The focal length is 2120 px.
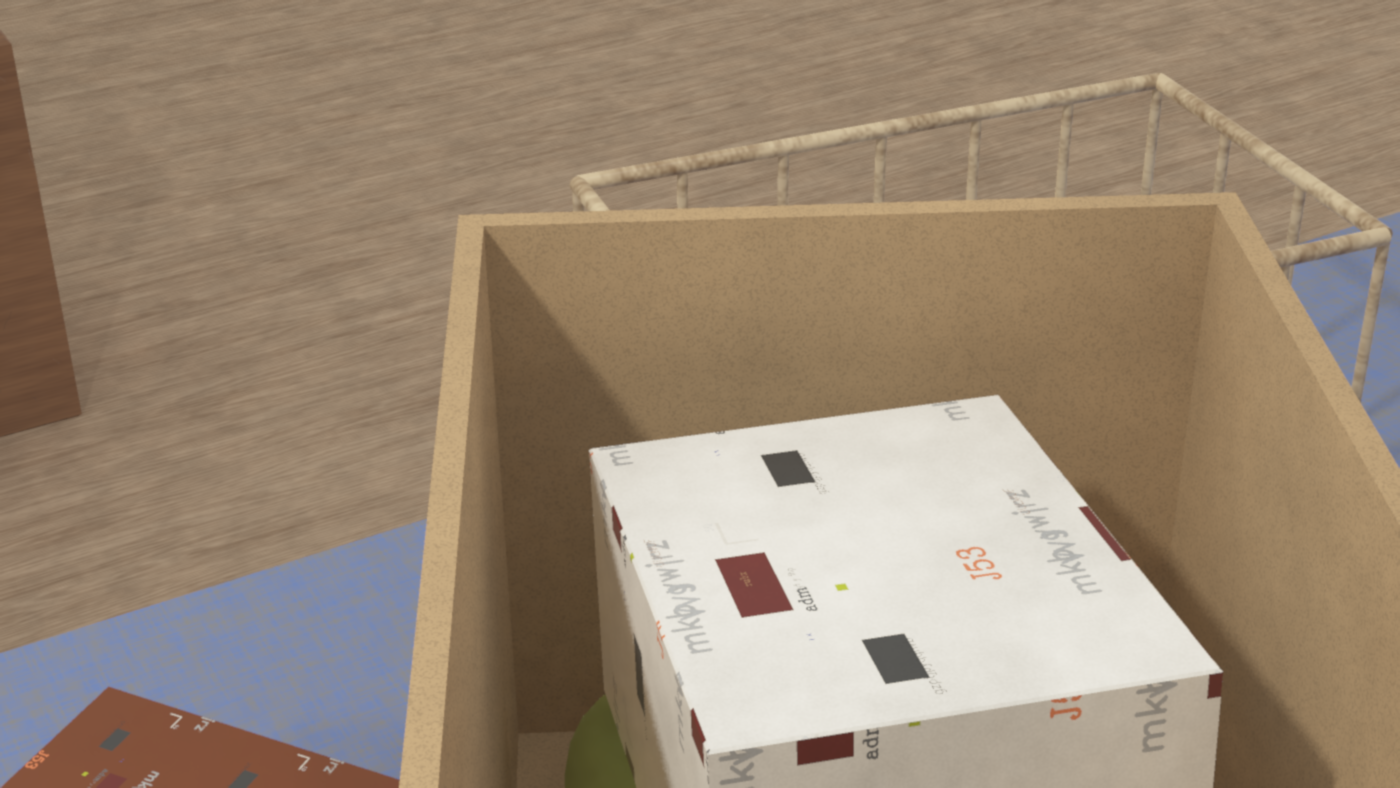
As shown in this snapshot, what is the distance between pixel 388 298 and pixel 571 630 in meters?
2.074

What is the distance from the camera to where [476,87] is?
3405 mm

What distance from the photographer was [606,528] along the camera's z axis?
66.0cm

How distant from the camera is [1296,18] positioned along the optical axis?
11.901 ft

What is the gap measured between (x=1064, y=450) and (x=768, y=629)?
213 millimetres

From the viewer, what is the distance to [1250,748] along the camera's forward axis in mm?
687

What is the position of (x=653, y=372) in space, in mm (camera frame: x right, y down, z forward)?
(-16, -7, 729)

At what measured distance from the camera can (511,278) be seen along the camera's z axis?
2.319ft

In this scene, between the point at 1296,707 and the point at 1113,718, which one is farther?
the point at 1296,707

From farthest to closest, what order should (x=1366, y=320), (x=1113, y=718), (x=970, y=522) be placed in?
(x=1366, y=320)
(x=970, y=522)
(x=1113, y=718)

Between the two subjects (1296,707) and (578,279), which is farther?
(578,279)

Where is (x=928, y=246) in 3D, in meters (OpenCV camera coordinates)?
(0.076, -0.049, 0.708)

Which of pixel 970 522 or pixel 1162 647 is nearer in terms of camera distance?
pixel 1162 647

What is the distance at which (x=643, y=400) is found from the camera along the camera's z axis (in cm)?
73.5

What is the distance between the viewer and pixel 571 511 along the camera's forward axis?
2.485ft

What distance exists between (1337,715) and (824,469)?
16.7 cm

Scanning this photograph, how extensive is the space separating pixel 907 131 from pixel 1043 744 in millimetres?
422

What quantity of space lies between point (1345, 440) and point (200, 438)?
6.855 feet

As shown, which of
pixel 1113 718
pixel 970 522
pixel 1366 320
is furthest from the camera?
pixel 1366 320

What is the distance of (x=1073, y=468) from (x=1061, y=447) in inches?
0.41

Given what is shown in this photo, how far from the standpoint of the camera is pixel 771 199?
3056mm

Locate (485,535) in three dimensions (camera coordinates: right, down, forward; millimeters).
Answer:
(-66, 44, 655)

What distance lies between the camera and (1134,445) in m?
0.755
